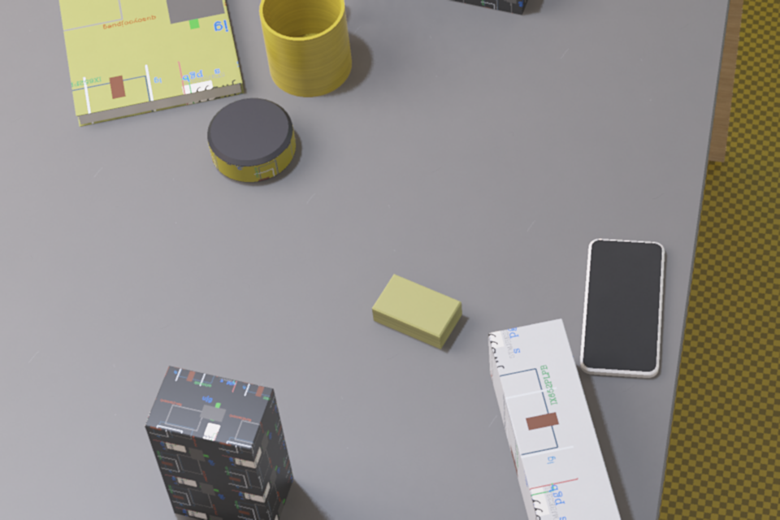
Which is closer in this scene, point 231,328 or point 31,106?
point 231,328

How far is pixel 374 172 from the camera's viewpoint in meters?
1.956

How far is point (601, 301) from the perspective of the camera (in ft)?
6.049

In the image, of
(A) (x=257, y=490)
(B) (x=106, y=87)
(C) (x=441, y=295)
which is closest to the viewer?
(A) (x=257, y=490)

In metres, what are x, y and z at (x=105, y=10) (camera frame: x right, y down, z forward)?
(-0.297, -0.260, 2.077)

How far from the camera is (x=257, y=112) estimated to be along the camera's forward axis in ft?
6.443

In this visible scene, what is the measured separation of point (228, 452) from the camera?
5.328 ft

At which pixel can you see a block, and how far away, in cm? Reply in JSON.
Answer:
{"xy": [417, 311], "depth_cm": 183.3}

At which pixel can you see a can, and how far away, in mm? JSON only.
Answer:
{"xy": [251, 140], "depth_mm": 1945}

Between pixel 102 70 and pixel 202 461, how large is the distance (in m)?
0.541

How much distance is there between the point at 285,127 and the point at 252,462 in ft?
1.436

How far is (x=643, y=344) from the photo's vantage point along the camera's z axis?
1.814 meters

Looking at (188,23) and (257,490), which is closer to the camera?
(257,490)

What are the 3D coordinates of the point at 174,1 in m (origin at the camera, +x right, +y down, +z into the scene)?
(-0.225, -0.270, 2.078)

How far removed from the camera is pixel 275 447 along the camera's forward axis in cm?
168.3

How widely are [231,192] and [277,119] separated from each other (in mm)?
85

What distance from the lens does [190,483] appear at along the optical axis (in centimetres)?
169.5

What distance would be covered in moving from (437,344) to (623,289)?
18.2 cm

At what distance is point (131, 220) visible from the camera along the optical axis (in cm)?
194.3
